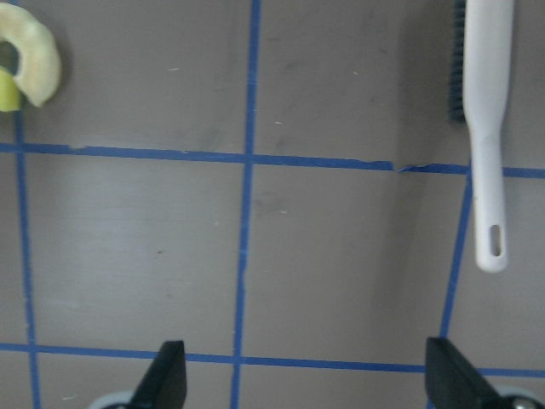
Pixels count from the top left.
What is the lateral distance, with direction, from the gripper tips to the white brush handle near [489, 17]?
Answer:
6.6 inches to the right
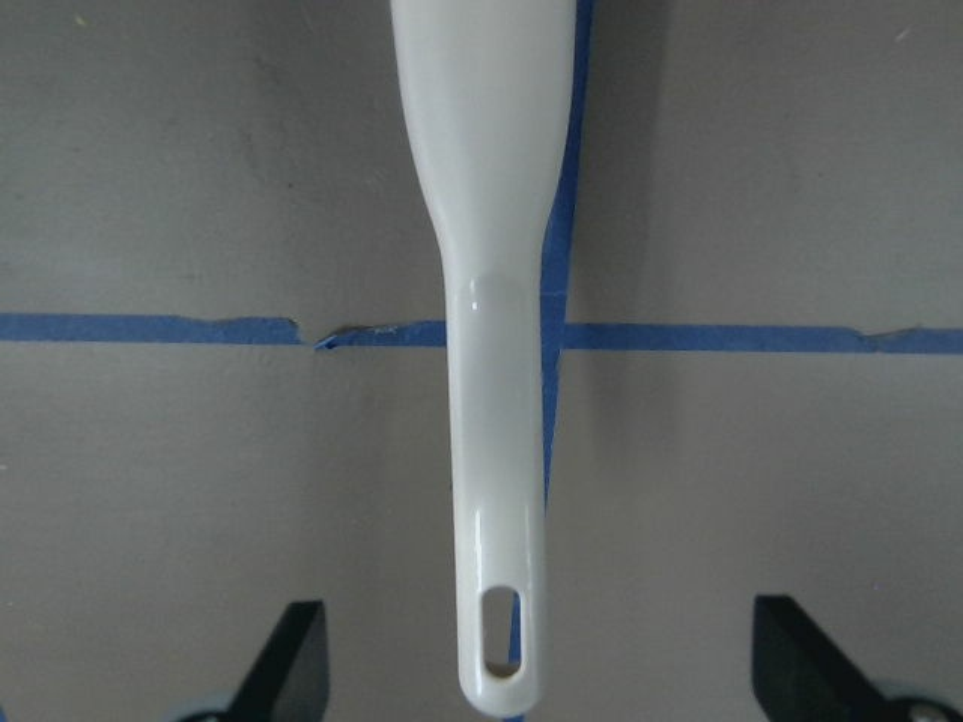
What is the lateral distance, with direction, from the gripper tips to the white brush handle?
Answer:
0.5 inches to the left
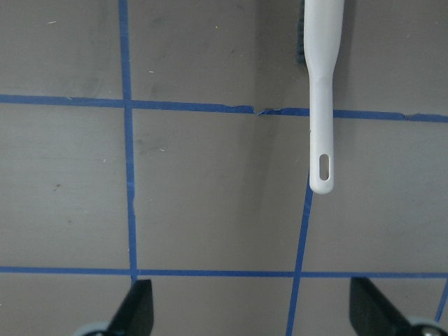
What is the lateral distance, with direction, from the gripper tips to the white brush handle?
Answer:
3.3 inches to the right
